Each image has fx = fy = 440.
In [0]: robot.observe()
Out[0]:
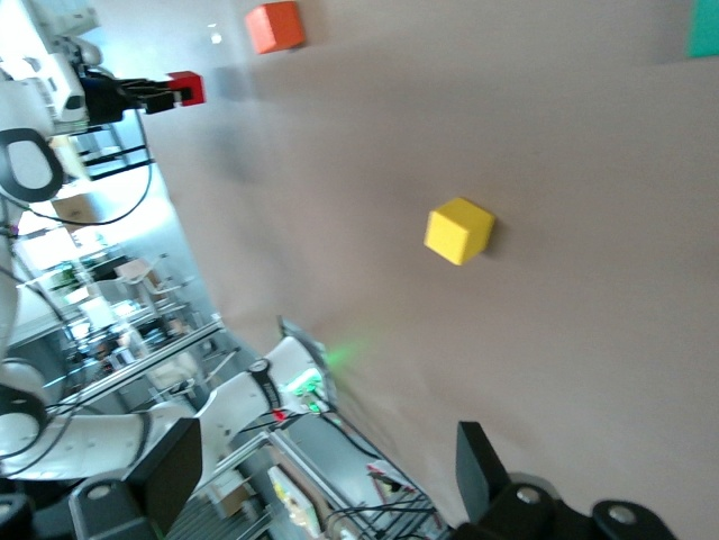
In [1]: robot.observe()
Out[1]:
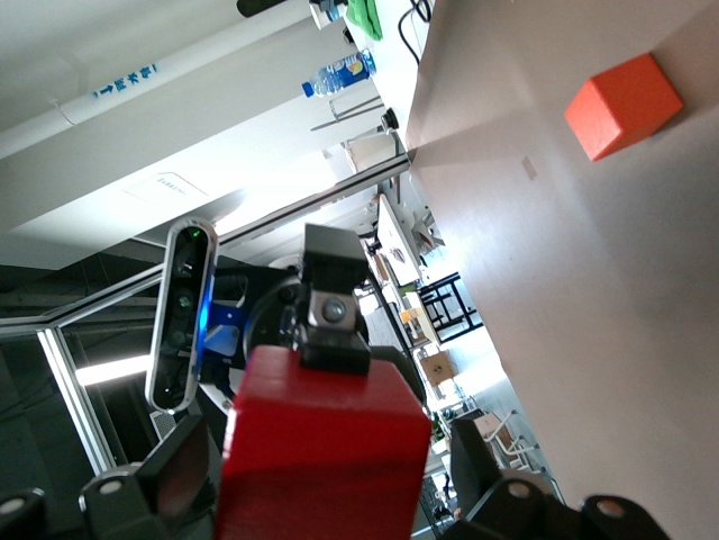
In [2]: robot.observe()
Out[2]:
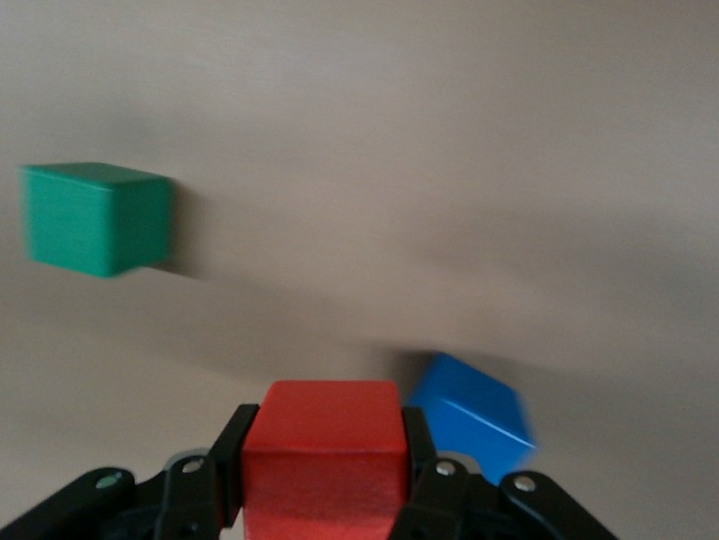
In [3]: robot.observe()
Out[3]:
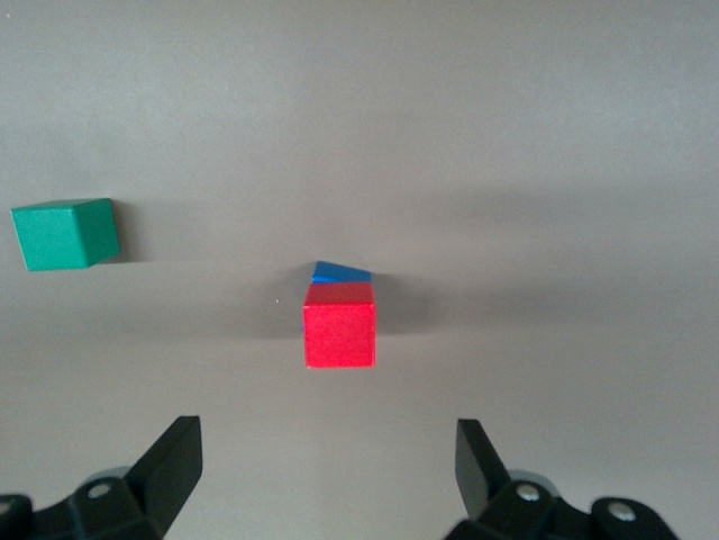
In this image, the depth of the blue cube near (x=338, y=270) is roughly 37.3 cm.
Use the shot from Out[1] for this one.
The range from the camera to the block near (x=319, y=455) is 11.8 cm.
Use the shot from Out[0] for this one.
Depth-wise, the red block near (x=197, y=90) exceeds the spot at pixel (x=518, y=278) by 28.5 cm.
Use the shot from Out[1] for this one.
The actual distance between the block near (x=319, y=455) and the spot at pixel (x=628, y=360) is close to 54.0 cm.
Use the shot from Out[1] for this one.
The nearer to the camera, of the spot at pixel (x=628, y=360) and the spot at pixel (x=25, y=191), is the spot at pixel (x=628, y=360).
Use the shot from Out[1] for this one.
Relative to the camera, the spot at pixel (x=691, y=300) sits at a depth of 38.2 cm.
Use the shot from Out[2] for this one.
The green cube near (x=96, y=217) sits 20.4 cm from the camera.
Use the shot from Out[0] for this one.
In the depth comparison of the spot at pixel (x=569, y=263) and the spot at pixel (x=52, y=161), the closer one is the spot at pixel (x=569, y=263).
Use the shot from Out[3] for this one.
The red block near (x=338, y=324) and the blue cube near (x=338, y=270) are 8.2 cm apart.
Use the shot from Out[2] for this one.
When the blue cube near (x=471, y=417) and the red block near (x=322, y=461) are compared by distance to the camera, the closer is the red block.
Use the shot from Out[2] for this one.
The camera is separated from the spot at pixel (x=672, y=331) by 21.9 cm.
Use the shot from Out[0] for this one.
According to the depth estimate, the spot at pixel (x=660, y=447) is 44.2 cm from the camera.
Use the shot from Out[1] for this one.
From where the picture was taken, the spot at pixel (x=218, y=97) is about 246.3 cm away.
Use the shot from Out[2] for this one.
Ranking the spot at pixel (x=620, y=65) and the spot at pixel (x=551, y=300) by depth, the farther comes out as the spot at pixel (x=551, y=300).
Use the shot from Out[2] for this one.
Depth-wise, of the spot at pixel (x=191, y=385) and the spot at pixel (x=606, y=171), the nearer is the spot at pixel (x=606, y=171).
